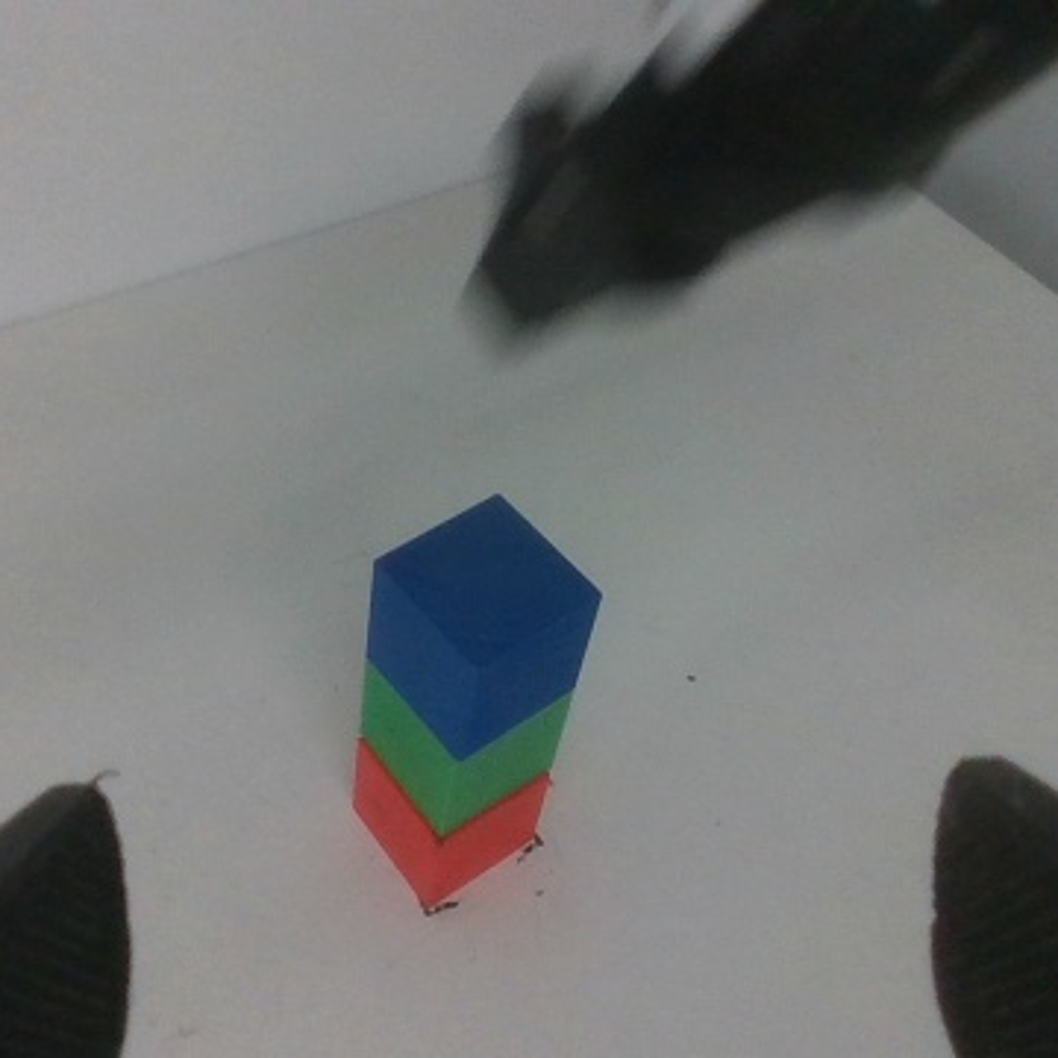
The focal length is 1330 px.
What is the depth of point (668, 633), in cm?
59.3
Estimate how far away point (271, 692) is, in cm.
55.4
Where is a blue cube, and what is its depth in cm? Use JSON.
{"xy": [480, 615], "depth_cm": 39.4}
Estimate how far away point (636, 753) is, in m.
0.549
